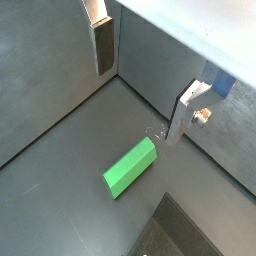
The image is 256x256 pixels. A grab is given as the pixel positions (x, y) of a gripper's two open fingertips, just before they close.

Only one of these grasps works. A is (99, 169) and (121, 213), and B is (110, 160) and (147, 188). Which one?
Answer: B

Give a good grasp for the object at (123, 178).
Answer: [[111, 161], [155, 176]]

